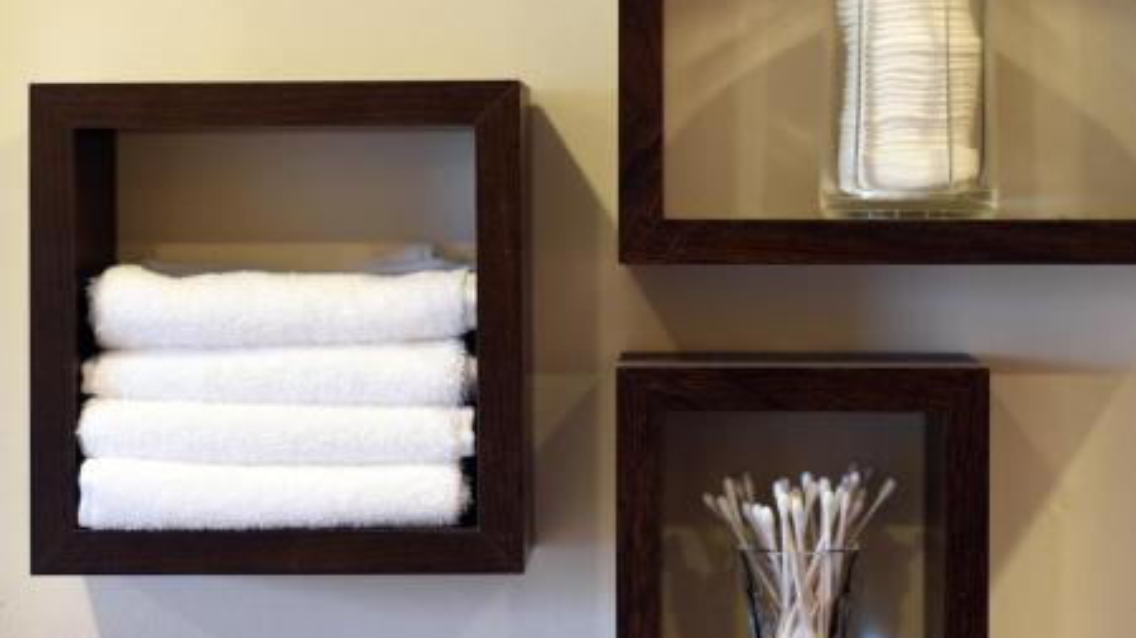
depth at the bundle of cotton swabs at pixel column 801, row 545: 44.2in.
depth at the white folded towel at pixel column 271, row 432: 43.7in.
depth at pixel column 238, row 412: 43.8in.
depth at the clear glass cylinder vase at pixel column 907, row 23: 43.6in.
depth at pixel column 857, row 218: 44.1in.
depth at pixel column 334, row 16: 46.7in.
